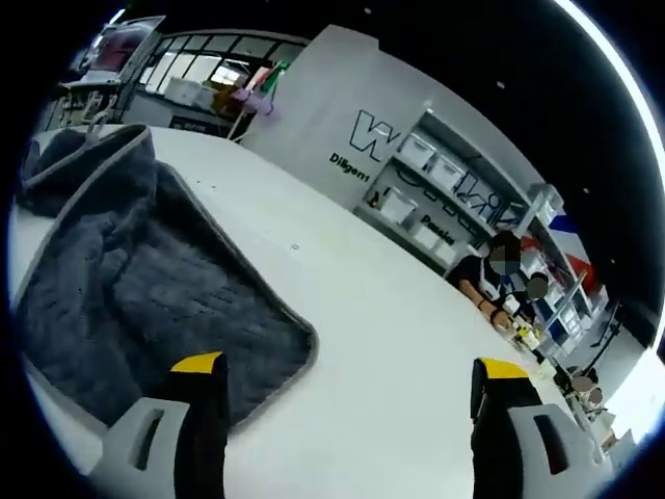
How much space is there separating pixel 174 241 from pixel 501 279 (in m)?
1.549

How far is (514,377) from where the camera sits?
0.220 feet

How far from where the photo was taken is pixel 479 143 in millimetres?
2017

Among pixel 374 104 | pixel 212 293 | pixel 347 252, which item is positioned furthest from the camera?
pixel 374 104

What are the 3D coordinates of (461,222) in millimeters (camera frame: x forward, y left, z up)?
(2365, -1399, 447)

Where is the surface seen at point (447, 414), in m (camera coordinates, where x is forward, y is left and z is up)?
(0.191, -0.120, -0.181)

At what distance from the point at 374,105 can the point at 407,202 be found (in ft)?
4.149

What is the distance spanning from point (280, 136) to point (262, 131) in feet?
0.809

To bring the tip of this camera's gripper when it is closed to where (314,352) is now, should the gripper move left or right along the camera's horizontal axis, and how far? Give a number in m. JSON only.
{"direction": "left", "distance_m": 0.039}

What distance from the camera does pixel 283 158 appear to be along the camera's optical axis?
2345mm

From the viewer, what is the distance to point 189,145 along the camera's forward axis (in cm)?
46.0

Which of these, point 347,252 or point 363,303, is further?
point 347,252

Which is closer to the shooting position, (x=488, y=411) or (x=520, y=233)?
(x=488, y=411)

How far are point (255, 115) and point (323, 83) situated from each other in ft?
2.990

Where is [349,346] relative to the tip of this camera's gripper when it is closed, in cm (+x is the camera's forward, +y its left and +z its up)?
(9.0, 0.7, -3.5)

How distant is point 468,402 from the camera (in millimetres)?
229

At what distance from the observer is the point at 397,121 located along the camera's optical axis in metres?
2.104

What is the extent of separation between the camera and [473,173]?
2148 mm

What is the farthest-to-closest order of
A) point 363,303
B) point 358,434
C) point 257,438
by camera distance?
point 363,303
point 358,434
point 257,438

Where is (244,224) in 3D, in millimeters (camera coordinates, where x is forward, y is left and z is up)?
(300, 150, 54)

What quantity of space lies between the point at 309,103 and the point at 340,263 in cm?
251.0

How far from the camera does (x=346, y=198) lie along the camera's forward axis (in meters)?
2.489

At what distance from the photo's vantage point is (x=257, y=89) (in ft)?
5.289

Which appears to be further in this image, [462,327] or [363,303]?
[462,327]

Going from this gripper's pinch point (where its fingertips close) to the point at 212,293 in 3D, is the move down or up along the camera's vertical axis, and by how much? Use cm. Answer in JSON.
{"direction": "up", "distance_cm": 2.7}

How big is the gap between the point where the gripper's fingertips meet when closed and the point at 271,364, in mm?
73

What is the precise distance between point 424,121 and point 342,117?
938mm
